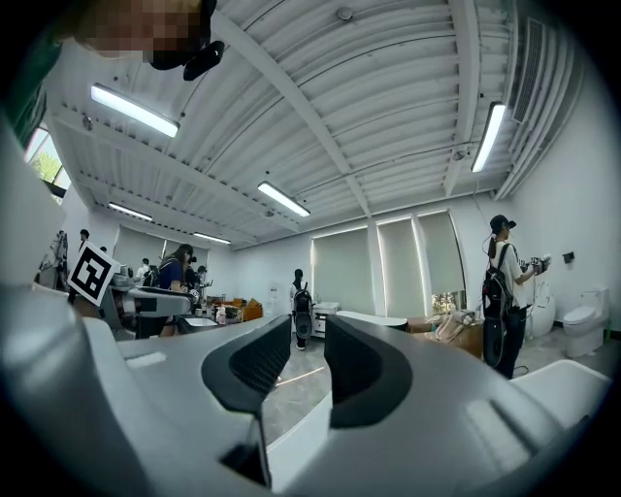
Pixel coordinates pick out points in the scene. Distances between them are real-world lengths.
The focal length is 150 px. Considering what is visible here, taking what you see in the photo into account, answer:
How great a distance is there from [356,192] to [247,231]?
340.6 cm

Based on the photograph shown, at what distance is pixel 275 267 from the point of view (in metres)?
4.404

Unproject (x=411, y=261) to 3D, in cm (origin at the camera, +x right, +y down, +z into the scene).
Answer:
(212.8, 38.8, 261.4)

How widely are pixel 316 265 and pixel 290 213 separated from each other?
1501 millimetres

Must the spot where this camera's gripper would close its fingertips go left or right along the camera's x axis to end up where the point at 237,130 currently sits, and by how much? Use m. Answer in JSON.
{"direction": "left", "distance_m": 0.828}

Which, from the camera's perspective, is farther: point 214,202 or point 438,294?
point 214,202

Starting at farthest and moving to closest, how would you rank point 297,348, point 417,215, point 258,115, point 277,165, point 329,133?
point 417,215
point 297,348
point 277,165
point 329,133
point 258,115

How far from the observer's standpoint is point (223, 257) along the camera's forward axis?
542.2 cm

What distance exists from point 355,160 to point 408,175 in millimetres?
1042

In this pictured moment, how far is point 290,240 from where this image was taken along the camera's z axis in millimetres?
4359

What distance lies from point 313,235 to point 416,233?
2487mm

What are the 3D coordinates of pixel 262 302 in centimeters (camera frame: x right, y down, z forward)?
(-140.7, 187.8, 431.9)

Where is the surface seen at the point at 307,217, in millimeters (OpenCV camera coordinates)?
(-6, -618, 3644)

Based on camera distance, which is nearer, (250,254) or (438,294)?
(438,294)

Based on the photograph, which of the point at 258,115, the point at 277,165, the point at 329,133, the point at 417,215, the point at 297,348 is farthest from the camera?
the point at 417,215

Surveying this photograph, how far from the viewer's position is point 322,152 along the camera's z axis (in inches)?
71.59

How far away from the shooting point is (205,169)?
1.909m

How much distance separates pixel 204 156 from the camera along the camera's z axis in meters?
1.687

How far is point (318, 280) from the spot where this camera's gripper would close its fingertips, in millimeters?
3696

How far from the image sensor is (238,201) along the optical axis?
2.537 metres

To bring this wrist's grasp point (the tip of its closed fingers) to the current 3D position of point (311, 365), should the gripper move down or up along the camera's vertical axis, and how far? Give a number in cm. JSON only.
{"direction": "down", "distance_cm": 175.1}

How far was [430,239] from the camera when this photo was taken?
2.488 m

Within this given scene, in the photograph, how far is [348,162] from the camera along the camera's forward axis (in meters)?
1.974

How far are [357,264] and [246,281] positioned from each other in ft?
12.489

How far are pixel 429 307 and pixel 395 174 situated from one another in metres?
2.499

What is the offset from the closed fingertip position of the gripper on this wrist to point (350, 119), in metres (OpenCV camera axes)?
(0.497, -1.439, 1.234)
